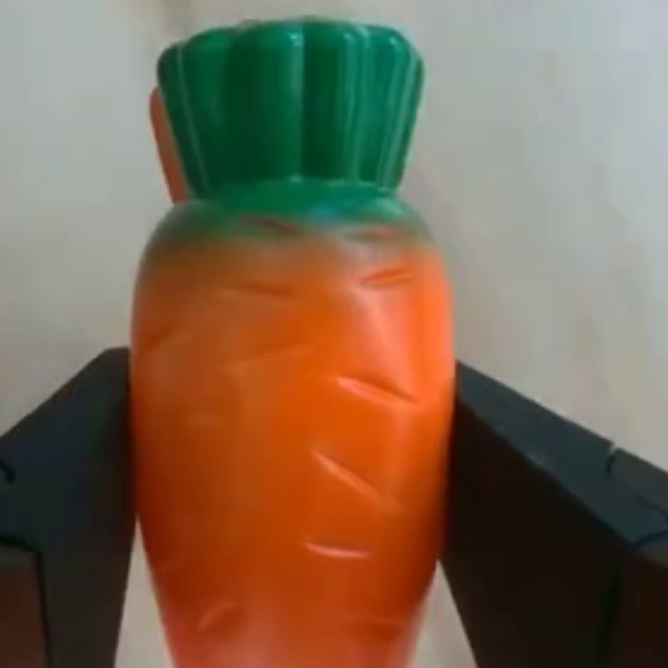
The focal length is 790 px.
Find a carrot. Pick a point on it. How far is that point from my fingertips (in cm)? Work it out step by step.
Where the fingertips would meet: pixel (295, 387), depth ~ 10.9 cm
Carrot: pixel (289, 315), depth ~ 7.9 cm
Ahead = object depth - fingertip depth = 7.9 - 10.9 = -3.0 cm
Right of the fingertips ~ -0.4 cm
Down from the fingertips ~ -1.2 cm
Total distance = sqrt(ahead**2 + right**2 + down**2) = sqrt((-3.0)**2 + (-0.4)**2 + (-1.2)**2) = 3.3 cm
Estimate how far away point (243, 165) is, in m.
0.09
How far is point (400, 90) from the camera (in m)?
0.09
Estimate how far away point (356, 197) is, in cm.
8.4
